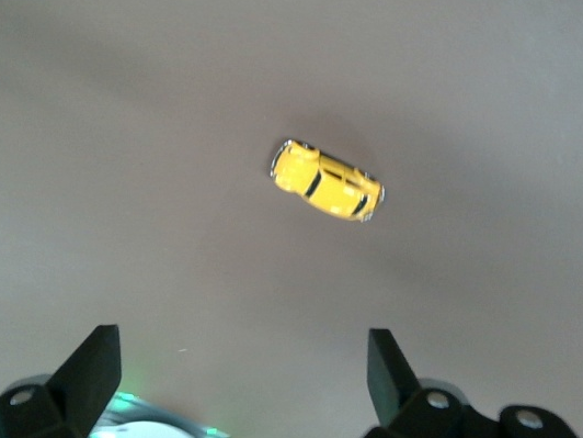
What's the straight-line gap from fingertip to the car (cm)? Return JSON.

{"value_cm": 24.0}

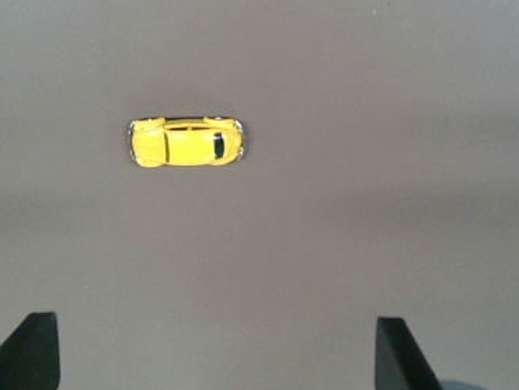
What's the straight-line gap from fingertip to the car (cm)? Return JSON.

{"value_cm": 36.2}

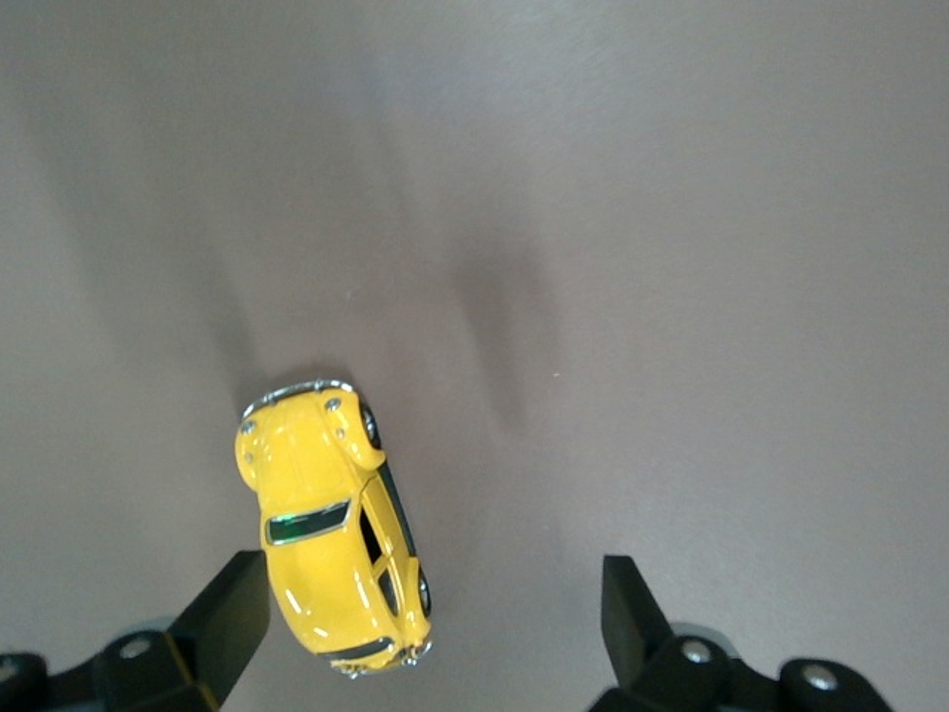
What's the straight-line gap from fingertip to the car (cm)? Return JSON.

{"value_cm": 3.7}

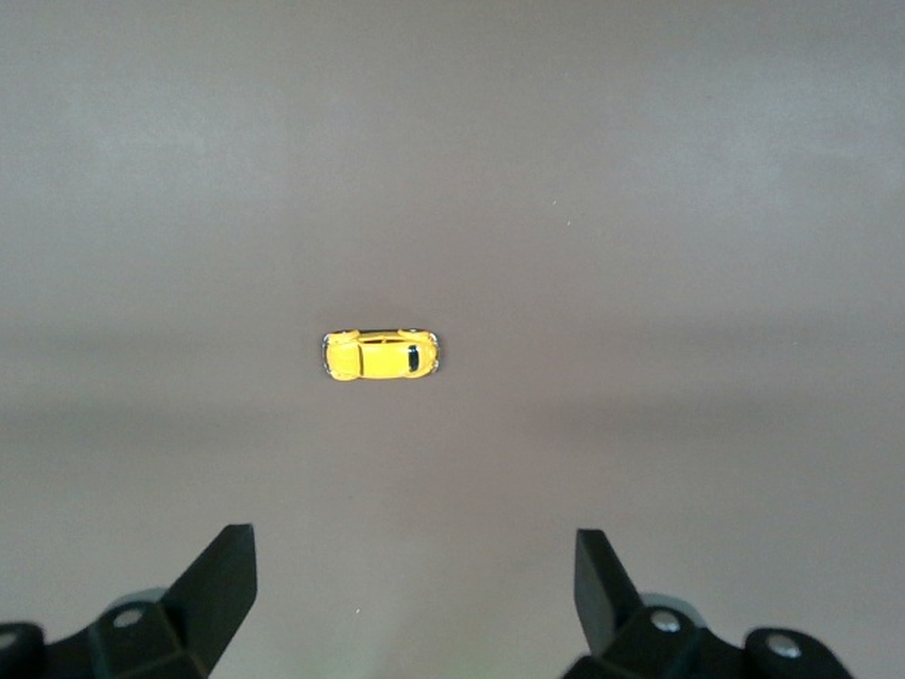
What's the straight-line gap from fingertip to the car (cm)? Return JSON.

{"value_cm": 35.5}

